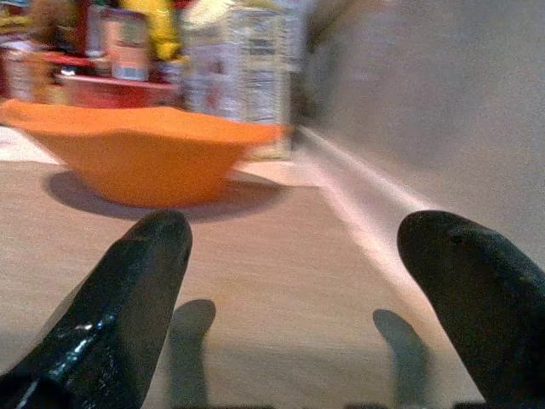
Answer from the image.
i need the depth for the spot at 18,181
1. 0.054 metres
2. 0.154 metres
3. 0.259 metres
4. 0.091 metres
3. 0.259 metres
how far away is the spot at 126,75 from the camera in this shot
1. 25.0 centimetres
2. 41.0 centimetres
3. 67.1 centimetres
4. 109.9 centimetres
2. 41.0 centimetres
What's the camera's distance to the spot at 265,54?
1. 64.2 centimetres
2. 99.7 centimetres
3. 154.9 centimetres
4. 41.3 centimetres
4. 41.3 centimetres
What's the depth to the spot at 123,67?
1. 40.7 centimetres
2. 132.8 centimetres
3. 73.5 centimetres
1. 40.7 centimetres
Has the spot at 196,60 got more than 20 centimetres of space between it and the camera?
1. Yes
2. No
1. Yes
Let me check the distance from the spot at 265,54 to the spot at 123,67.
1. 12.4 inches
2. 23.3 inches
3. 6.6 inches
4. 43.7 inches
3. 6.6 inches
